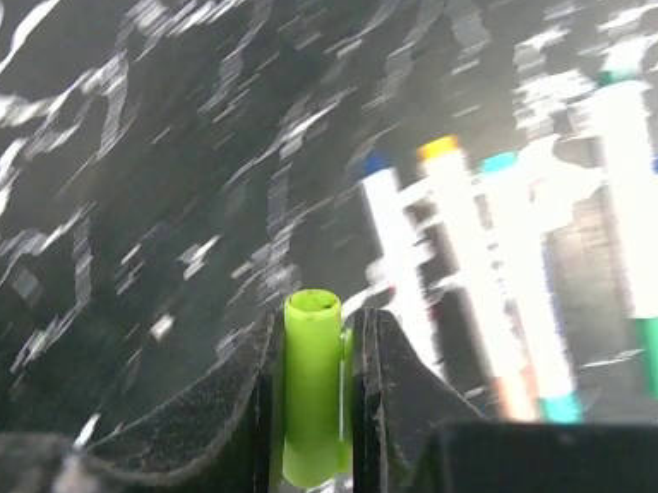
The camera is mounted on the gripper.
> From the camera, how far is the spot at pixel <103, 327>?
11.6 inches
> please estimate depth for the spot at pixel <148, 343>
11.4 inches
> what is distance of the spot at pixel <540, 322> to the camera
9.8 inches
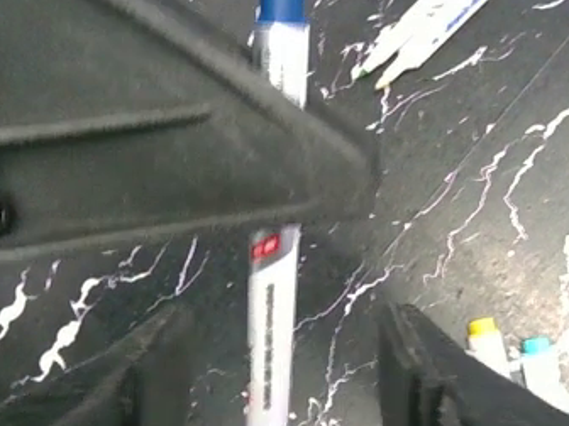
> From the camera, how far is the spot at pixel <520, 48>?
12.1 inches
> please estimate depth for the spot at pixel <202, 203>
5.1 inches
> what is distance of the spot at pixel <268, 274> to the camera
5.5 inches
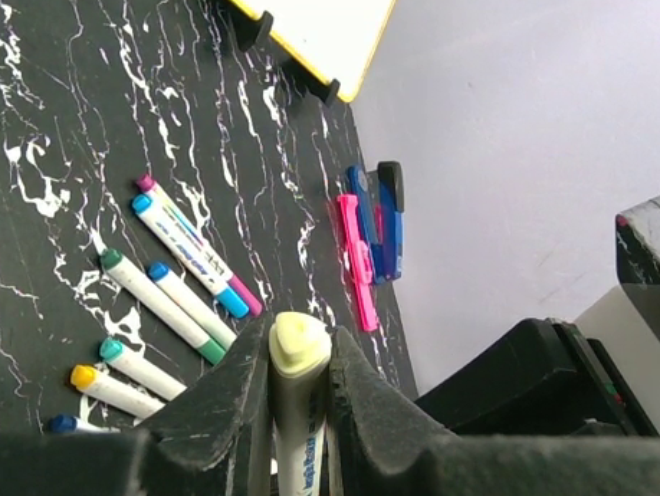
> From the camera, how far is the spot at pixel <649, 296>?
6.7 inches
> please estimate depth for the spot at pixel <653, 286>
6.5 inches
> what is distance of the spot at pixel <424, 296> to the camera
31.2 inches
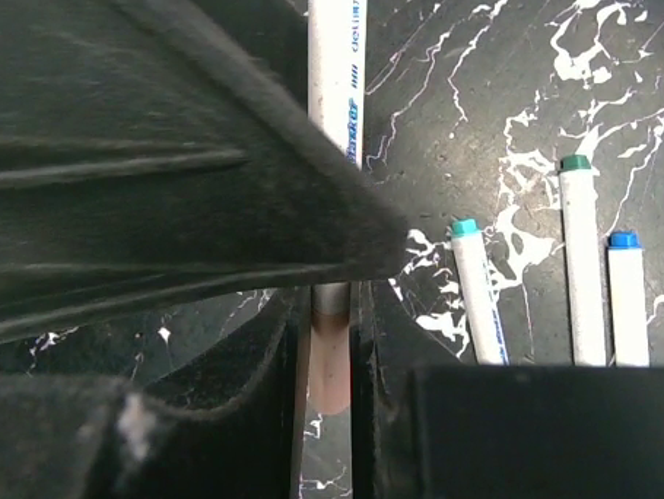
> From the camera, how far is the spot at pixel <518, 101>?
9.7 inches
> please estimate depth for the spot at pixel <512, 15>
9.7 inches
> what is distance of the spot at pixel <8, 197> to the camera
3.4 inches
